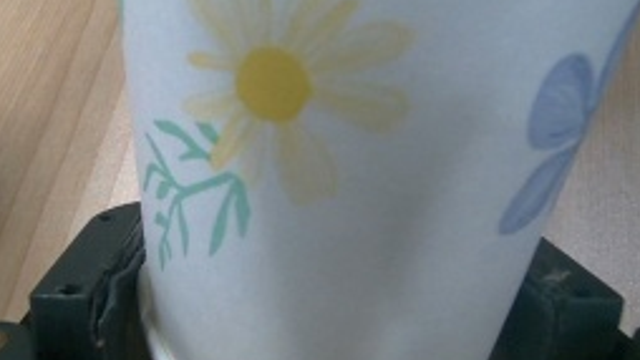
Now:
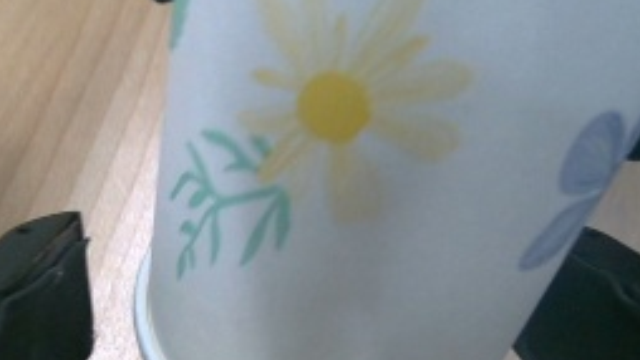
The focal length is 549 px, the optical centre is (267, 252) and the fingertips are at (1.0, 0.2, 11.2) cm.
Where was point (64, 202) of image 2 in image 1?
[86, 175]
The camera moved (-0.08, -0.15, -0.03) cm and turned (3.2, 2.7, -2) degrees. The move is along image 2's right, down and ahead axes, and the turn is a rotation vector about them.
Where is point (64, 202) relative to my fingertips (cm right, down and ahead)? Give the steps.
Match in image 1: (86, 175)
Lens distortion: small
Corrected for the turn = (86, 175) rotated by (-3.2, -2.7, 2) degrees = (60, 198)
Shift in x = 60 - 64 = -4 px, too small to triangulate
Depth by eye ≈ 17.2 cm
Right of the camera = (x - centre x) * depth / focal length = (64 - 267) * 17.2 / 549 = -6.4 cm
Down from the camera = (y - centre y) * depth / focal length = (202 - 252) * 17.2 / 549 = -1.6 cm
From the fingertips = (right, down, depth) - fingertips = (-6.4, -1.6, 17.2) - (1.0, 0.2, 11.2) = (-7.4, -1.8, 6.0) cm
Would the fingertips close on that exact spot? no
